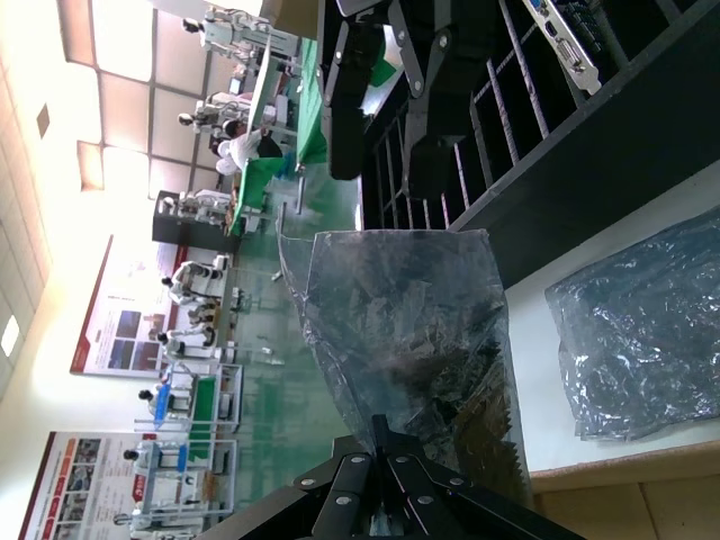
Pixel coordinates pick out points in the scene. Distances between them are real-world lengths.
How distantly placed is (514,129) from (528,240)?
0.119 meters

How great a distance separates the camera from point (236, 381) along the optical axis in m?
6.345

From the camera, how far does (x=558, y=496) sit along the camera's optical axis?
45.3 cm

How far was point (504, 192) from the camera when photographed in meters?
0.425

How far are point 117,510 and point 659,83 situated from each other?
7524mm

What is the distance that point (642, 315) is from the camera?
1.307 ft

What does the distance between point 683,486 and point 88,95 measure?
8.107 metres

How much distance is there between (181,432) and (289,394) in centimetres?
276.6

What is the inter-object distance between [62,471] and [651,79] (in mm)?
7659

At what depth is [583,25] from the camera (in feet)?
1.219

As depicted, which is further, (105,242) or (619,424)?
(105,242)

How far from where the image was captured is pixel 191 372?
6383 millimetres

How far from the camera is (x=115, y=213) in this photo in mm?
7719

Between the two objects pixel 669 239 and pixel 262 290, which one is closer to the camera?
pixel 669 239

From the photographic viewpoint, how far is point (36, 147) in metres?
5.991

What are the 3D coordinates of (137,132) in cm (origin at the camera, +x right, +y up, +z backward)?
(-357.4, 221.3, -714.7)

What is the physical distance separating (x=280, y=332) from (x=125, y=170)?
16.171 feet

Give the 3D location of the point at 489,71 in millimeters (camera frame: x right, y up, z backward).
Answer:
(155, 229, -513)

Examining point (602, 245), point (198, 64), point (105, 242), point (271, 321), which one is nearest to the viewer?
point (602, 245)

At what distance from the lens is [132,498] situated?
610.5cm

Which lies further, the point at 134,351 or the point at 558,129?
the point at 134,351

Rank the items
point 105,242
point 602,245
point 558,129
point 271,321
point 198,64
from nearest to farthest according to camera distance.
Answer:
point 558,129 < point 602,245 < point 271,321 < point 198,64 < point 105,242

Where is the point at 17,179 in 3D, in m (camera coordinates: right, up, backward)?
(-4.393, 1.144, -5.647)
